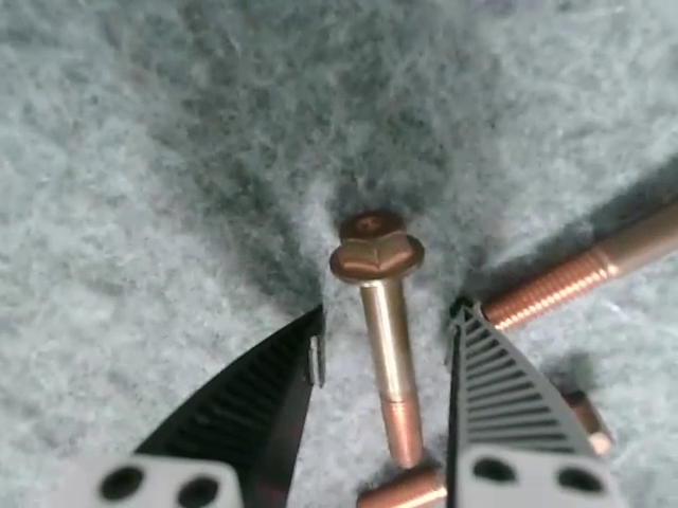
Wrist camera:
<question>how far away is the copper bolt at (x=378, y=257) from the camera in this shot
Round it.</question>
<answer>Around 10 cm</answer>
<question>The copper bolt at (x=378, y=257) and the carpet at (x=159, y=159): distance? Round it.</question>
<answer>Around 5 cm</answer>
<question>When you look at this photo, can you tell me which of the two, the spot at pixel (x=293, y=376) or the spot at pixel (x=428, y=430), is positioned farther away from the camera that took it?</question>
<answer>The spot at pixel (x=428, y=430)</answer>
